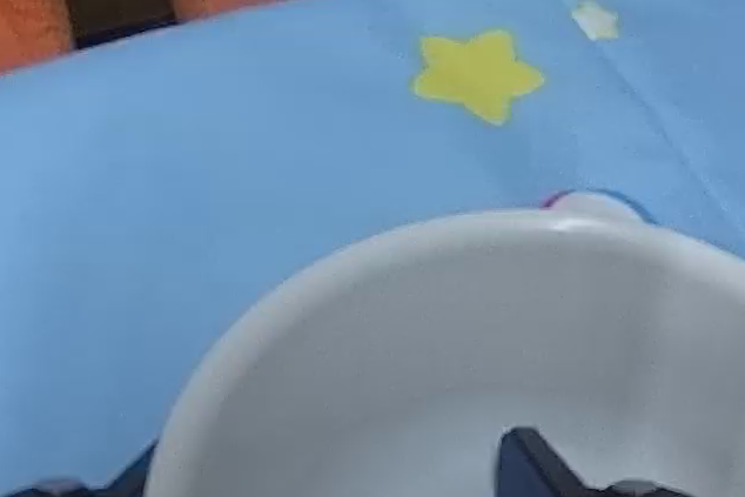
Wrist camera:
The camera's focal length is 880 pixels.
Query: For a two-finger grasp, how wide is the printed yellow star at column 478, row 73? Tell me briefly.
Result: 36mm
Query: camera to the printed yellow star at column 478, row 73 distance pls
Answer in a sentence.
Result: The camera is 247mm from the printed yellow star at column 478, row 73.
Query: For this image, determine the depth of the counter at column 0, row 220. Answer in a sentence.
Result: The depth is 198mm.
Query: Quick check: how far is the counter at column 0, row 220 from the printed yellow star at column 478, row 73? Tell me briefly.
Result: roughly 137mm
